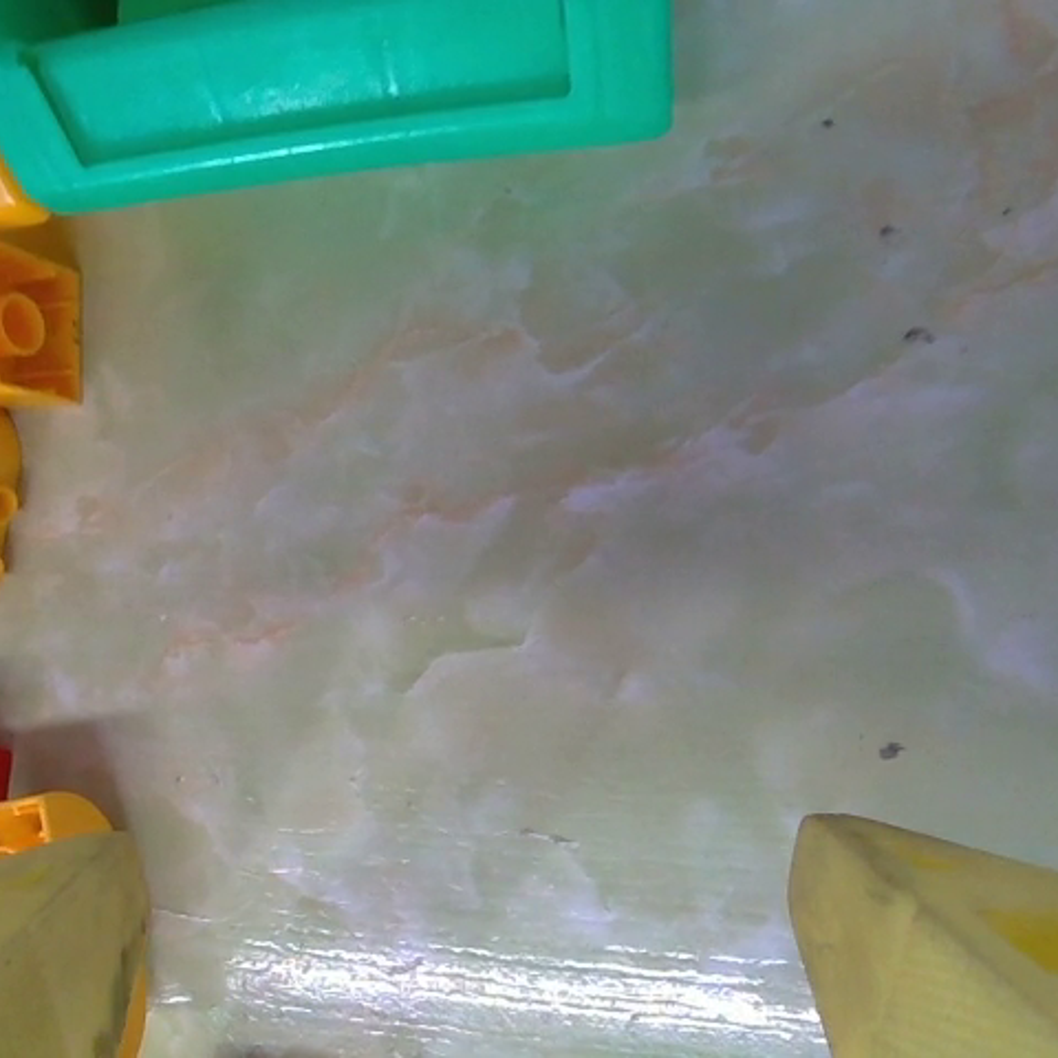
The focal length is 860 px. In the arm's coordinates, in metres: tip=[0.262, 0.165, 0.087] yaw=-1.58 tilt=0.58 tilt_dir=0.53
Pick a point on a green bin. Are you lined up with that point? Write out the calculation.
Green bin: at (314, 89)
Where the gripper would land: (593, 739)
Gap right in the image ≈ -0.034 m
Gap up in the image ≈ 0.112 m
Image right, in the arm's axes = (cos(yaw), sin(yaw)) = (cos(-1.58), sin(-1.58)) = (-0.009, -1.000)
Image up, in the arm's axes = (-sin(yaw), cos(yaw)) = (1.000, -0.009)
Move = gap right × image right + gap up × image up = -0.034 × (-0.009, -1.000) + 0.112 × (1.000, -0.009) = (0.112, 0.033) m
Target = tip + move = (0.262, 0.165) + (0.112, 0.033) = (0.374, 0.198) m
Distance to move = √(0.112² + 0.033²) = 0.117 m
Lined up (within 0.02 m)? 0.117 ≥ 0.02, so no
